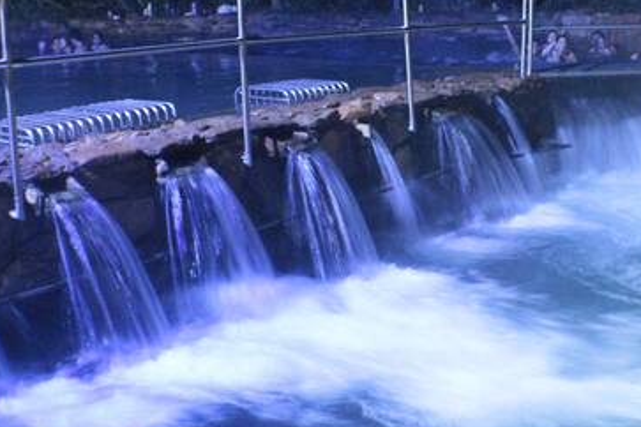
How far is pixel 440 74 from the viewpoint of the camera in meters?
9.58

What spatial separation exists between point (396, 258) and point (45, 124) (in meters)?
2.33

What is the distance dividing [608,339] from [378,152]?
2.05m

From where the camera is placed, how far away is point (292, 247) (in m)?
5.76

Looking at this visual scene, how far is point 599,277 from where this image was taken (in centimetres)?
587

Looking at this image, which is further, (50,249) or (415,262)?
(415,262)

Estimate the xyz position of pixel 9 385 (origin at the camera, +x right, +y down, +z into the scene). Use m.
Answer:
(-1.31, 0.73, 4.41)

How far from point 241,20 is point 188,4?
1065cm

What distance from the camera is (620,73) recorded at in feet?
27.9

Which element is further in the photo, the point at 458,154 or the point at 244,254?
the point at 458,154

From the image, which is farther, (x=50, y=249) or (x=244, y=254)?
(x=244, y=254)

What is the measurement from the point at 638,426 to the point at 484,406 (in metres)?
0.65

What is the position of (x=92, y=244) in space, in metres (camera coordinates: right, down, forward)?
(-1.05, 0.14, 4.73)

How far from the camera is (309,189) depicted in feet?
19.0

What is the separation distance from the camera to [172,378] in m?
4.62

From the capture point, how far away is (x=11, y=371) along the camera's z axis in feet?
14.6

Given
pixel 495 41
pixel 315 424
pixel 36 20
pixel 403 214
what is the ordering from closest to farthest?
1. pixel 315 424
2. pixel 403 214
3. pixel 495 41
4. pixel 36 20

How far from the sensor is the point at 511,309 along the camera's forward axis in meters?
5.39

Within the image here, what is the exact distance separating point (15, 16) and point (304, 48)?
18.5 feet

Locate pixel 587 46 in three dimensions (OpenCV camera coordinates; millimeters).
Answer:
(2768, -1732, 10013)

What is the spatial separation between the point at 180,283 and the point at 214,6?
10.6 metres

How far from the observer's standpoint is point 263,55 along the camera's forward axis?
12.4 meters

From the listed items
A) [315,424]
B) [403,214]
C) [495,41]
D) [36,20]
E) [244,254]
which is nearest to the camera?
[315,424]
